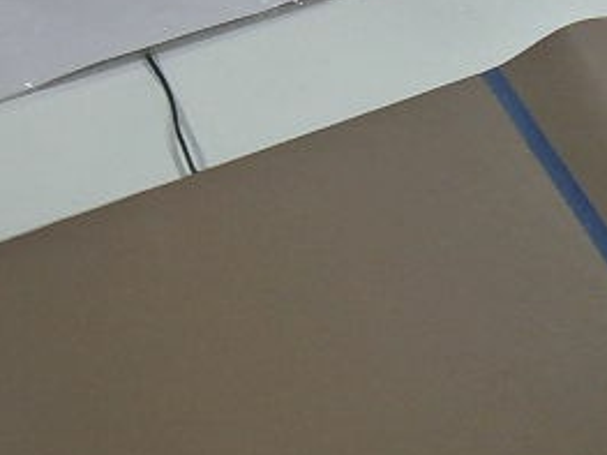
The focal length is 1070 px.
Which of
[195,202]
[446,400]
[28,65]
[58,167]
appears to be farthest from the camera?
[28,65]

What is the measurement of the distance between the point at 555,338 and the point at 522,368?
0.021 meters

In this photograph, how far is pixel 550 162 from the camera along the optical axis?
0.526 m

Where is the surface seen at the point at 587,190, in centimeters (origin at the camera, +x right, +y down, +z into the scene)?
(13.7, -1.8, 51.4)

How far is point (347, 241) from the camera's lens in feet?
1.671

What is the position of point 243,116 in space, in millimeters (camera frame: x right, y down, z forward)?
(-37, -70, 702)

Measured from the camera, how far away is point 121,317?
1.629ft

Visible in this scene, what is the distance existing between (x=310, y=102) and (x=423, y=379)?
28.6 cm

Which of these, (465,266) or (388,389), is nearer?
(388,389)

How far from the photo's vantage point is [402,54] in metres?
0.724

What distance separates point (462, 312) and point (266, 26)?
0.333 meters

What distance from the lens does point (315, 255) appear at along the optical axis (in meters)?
0.507

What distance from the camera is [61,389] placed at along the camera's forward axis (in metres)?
0.477

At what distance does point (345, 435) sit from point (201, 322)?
0.088 metres

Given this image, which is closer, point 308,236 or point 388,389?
point 388,389

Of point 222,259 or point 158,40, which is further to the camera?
point 158,40

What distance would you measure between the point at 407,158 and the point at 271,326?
0.114 metres

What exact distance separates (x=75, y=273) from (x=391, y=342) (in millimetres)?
153

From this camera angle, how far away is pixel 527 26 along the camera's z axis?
2.396ft

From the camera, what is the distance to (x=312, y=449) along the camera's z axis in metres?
0.448

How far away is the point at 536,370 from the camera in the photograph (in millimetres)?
459

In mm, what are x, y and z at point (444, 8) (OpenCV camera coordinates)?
(97, -149, 747)

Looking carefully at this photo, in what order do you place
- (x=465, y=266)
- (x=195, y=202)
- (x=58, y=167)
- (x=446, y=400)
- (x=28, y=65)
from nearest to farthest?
(x=446, y=400)
(x=465, y=266)
(x=195, y=202)
(x=58, y=167)
(x=28, y=65)
